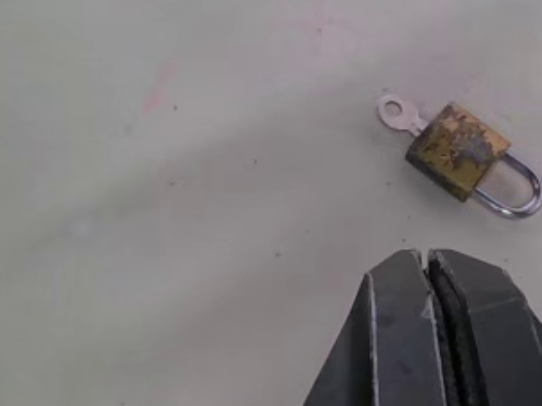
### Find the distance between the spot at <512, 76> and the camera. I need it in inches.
It's about 8.9 inches away.

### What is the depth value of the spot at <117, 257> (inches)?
The camera is 7.7 inches from the spot at <117, 257>.

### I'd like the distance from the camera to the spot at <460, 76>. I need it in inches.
The depth is 8.9 inches.

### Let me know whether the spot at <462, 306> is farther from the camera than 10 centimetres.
No

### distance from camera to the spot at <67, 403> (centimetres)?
I'd estimate 17.4 centimetres.

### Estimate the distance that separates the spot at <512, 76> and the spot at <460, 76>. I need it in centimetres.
Around 1.8 centimetres.

